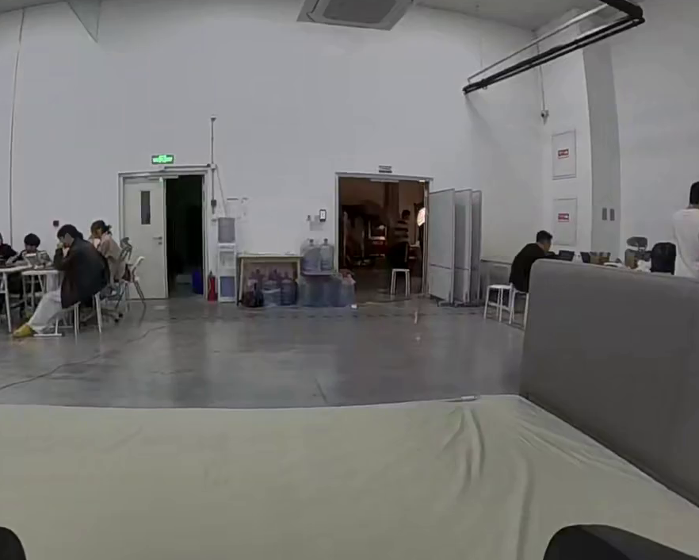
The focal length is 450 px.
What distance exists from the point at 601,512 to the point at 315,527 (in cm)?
64.4

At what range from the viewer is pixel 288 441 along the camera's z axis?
3.940ft

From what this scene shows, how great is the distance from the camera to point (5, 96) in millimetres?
5204

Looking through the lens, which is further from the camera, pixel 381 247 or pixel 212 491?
pixel 381 247

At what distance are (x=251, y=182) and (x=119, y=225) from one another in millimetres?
2070

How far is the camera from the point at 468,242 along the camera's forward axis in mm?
6648

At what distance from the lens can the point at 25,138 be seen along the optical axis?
17.713 feet

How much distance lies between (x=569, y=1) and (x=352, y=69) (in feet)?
11.916

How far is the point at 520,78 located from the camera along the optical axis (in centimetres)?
710.2

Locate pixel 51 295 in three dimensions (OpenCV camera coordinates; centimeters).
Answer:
(-307.3, 12.6, 398.4)

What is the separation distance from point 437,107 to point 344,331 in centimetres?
418.4

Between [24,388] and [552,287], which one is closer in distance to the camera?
[552,287]

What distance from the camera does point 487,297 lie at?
6273 mm

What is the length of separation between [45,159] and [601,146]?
8.486 meters

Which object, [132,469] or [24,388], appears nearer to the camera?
[132,469]

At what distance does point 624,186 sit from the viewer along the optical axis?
6.292 metres

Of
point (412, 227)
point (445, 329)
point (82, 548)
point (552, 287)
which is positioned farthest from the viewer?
point (412, 227)

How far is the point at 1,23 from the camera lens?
16.362 feet

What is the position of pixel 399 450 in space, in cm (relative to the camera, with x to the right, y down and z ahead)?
(14.5, 45.7, 116.2)

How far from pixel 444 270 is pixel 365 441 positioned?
5.908m

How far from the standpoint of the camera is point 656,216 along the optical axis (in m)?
5.645

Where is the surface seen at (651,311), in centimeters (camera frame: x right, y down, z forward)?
(81.3, 6.9, 105.2)

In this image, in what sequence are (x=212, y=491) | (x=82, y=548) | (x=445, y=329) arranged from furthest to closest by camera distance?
(x=445, y=329) → (x=212, y=491) → (x=82, y=548)
